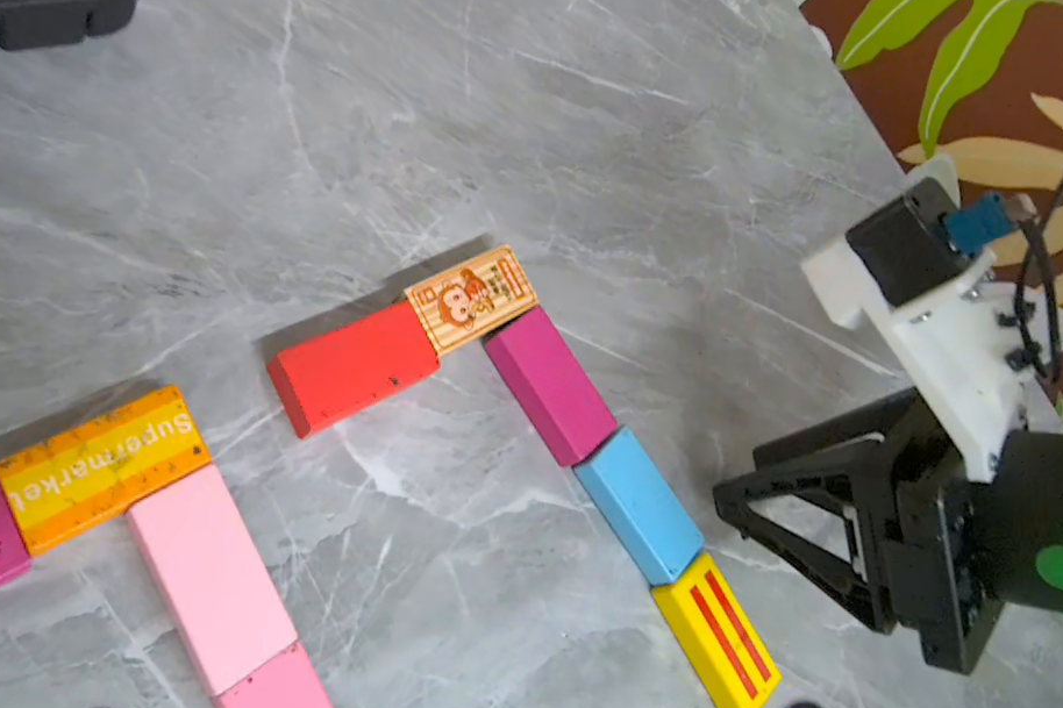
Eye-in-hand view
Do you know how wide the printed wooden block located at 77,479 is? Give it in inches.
around 1.1 inches
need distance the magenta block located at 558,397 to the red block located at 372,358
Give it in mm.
around 84 millimetres
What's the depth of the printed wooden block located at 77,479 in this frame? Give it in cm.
around 23.8 centimetres
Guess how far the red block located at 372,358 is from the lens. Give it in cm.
around 29.8 centimetres
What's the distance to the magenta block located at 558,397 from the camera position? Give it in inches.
around 13.0 inches
